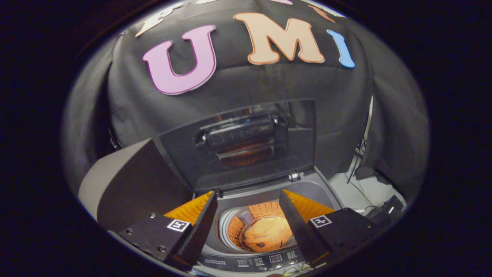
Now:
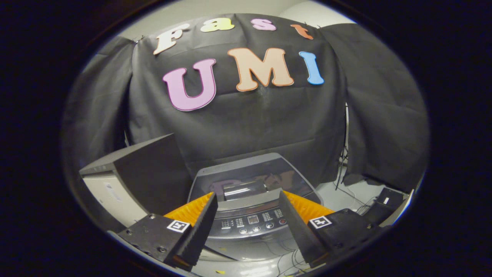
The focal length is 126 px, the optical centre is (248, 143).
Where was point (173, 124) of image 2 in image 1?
[159, 113]
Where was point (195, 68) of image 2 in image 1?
[185, 38]
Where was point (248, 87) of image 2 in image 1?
[266, 59]
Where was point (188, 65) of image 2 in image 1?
[175, 36]
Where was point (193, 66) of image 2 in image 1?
[183, 36]
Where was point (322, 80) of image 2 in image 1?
[353, 63]
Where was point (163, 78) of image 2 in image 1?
[144, 57]
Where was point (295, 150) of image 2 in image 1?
[317, 143]
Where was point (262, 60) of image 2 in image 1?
[284, 28]
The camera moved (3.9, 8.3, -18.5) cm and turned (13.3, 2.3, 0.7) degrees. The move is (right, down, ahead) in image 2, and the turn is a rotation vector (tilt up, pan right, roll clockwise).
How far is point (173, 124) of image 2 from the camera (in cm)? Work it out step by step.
In image 1: (159, 113)
Lens distortion: too large to triangulate
Estimated depth: about 58.8 cm
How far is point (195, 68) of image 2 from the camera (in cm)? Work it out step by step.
In image 1: (185, 38)
Lens distortion: too large to triangulate
Estimated depth: about 49.6 cm
